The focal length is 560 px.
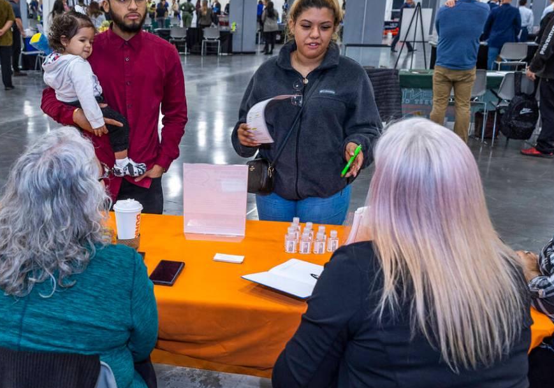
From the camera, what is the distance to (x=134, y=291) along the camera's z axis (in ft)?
4.11

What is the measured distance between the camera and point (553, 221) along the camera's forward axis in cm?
428

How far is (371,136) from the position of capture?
2198 millimetres

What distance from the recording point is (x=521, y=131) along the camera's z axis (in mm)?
6137

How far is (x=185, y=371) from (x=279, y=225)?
2.63 ft

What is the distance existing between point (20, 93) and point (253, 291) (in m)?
8.40

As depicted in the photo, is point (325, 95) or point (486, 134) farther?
point (486, 134)

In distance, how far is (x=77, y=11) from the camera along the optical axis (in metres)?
2.58

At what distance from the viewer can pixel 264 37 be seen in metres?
15.8

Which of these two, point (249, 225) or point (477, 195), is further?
point (249, 225)

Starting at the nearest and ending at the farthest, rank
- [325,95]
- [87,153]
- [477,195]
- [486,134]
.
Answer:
1. [477,195]
2. [87,153]
3. [325,95]
4. [486,134]

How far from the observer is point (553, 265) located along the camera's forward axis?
165 centimetres

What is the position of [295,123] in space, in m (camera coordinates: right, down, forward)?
(0.07, -0.28, 2.22)

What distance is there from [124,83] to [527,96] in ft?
16.4

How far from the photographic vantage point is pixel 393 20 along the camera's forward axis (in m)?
17.8

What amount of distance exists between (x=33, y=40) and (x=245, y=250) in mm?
1842

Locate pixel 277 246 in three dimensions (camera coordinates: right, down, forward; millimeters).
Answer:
(0, 187, 2001)

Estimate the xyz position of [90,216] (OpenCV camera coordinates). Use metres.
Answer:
(-0.41, 0.05, 1.24)

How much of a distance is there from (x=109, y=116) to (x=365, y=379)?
5.50 feet

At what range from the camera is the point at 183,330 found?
5.34 feet

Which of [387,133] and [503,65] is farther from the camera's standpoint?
[503,65]

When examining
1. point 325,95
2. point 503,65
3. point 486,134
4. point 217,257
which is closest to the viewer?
point 217,257

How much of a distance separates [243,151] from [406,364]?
148 cm
